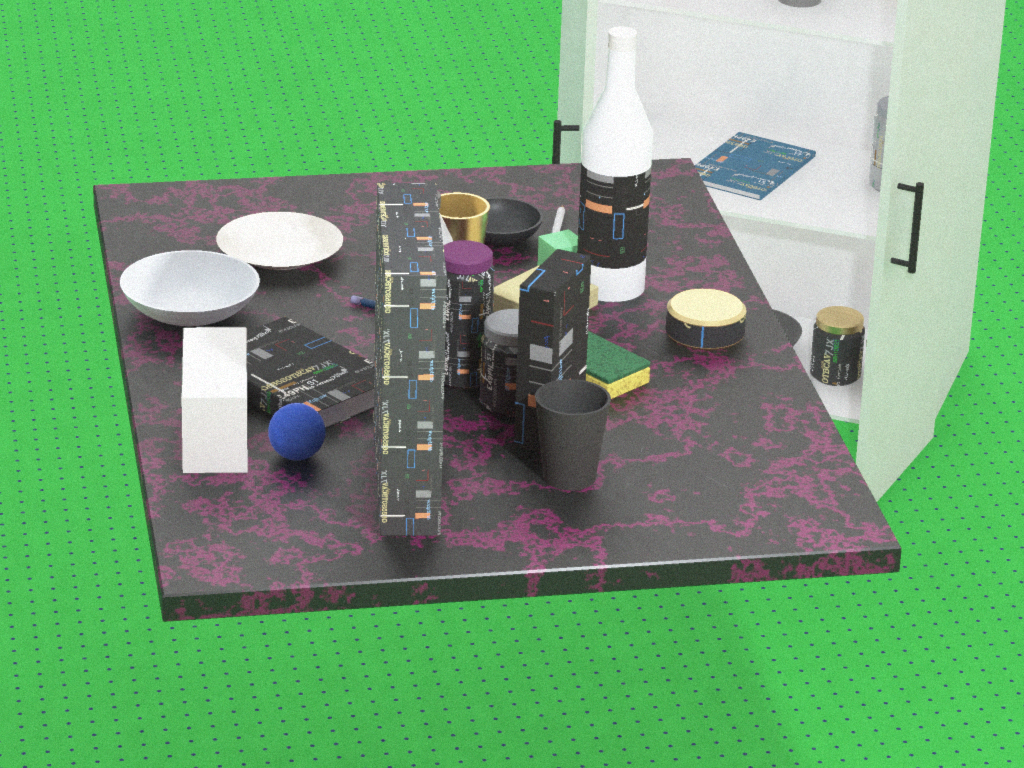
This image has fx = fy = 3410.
[request] Checking: how far is the cup located at (571, 431) from my camera right now (m)?
[reply] approximately 3.32 meters
[request] Checking: how far is the point at (398, 505) from my camera right now (m)?
[reply] approximately 3.25 meters
[request] Checking: how far is the jar located at (466, 310) from my camera right now (m)?
[reply] approximately 3.49 meters
[request] Checking: how far is the point at (632, 43) from my camera right now (m)?
[reply] approximately 3.61 meters
[request] Checking: how far is the bottle located at (616, 178) from my camera right now (m)?
[reply] approximately 3.66 meters
[request] Checking: how far is the point at (463, 119) from my camera right now (m)?
[reply] approximately 5.93 meters
[request] Does the camera see the box located at (409, 358) at a greater distance than the point at (614, 232)?
[reply] no
[request] I'm checking: the point at (188, 366) further than 2 meters from the camera?
[reply] yes
